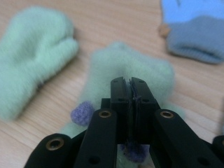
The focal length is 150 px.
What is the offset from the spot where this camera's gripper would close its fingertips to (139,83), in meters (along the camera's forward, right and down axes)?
(-0.020, 0.008, -0.007)

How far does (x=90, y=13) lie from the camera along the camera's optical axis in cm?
19.2

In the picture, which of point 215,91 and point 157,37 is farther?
point 157,37

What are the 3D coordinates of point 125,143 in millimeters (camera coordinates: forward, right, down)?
(81, 7, 32)

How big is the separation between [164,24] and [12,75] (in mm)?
160

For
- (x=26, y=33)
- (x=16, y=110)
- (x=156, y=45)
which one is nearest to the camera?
(x=16, y=110)

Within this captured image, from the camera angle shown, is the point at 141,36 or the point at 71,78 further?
the point at 141,36

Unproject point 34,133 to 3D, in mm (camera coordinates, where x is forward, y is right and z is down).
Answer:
(119, -61, 39)

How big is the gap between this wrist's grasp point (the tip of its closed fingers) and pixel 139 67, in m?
0.02

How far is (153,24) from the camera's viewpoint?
18.2 cm

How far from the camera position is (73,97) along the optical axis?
134 millimetres

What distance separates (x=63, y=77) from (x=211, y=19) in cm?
16.9

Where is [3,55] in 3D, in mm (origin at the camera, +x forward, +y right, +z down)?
(135, -98, -25)

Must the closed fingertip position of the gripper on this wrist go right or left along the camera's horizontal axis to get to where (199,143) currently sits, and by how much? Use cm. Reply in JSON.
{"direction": "right", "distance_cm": 2.2}

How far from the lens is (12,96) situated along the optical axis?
11.6 cm

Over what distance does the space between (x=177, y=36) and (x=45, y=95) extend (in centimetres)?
13.7

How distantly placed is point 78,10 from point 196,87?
166 millimetres

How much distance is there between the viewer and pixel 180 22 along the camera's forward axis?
0.554ft

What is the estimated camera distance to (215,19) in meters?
0.17

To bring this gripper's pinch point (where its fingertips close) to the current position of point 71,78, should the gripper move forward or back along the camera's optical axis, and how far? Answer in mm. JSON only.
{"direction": "forward", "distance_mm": 31}

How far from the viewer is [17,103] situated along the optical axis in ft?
0.39

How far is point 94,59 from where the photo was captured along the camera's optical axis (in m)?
0.10

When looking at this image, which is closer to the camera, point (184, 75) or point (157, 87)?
point (157, 87)

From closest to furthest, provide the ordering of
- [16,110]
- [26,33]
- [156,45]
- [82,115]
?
[82,115] → [16,110] → [26,33] → [156,45]

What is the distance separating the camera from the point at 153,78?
0.10 meters

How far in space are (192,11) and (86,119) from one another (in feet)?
0.58
